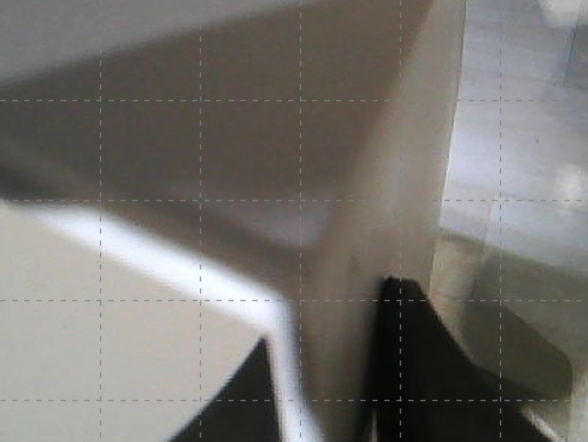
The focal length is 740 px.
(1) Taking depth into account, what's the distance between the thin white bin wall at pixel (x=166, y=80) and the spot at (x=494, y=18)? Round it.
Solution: About 75 cm
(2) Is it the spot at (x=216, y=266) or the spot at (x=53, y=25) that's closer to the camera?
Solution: The spot at (x=216, y=266)
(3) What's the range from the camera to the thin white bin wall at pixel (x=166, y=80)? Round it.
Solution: About 9 cm
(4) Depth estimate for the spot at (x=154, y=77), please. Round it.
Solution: About 9 cm
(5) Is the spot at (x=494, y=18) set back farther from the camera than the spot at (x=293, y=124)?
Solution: Yes
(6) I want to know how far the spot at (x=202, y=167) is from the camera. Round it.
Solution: About 8 cm
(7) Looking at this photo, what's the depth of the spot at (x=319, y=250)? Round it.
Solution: About 7 cm
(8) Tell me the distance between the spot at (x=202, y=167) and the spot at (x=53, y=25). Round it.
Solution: About 3 cm
